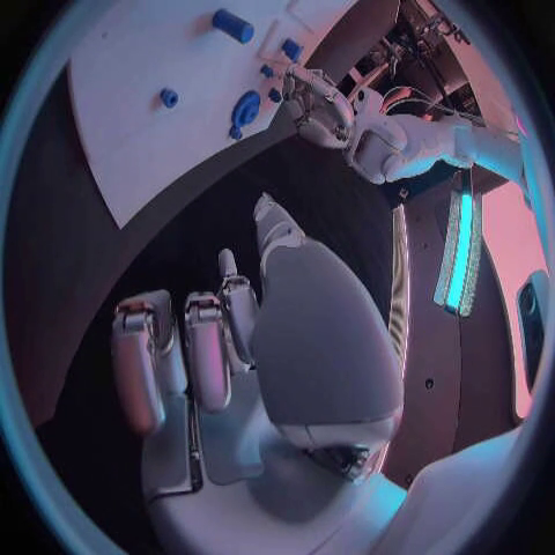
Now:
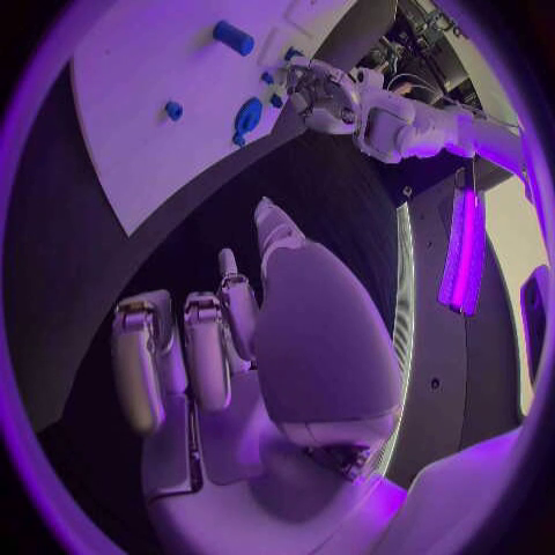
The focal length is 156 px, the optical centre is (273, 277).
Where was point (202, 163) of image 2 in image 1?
[198, 156]
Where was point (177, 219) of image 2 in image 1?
[171, 212]
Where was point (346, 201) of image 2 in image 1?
[342, 201]
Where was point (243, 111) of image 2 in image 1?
[241, 104]
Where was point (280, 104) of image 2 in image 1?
[278, 99]
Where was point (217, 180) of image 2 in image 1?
[213, 175]
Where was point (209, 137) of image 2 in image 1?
[206, 128]
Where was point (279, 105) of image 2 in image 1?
[277, 100]
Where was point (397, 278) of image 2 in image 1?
[392, 279]
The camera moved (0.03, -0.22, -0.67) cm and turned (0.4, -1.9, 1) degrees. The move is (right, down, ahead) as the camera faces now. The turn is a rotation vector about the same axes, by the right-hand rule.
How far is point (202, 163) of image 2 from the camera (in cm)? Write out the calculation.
Match in image 1: (198, 156)
Lens distortion: too large to triangulate
Depth by eye ~ 22.8 cm
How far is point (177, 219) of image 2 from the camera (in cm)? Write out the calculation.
Match in image 1: (171, 212)
Lens distortion: too large to triangulate
Depth by eye ~ 28.7 cm
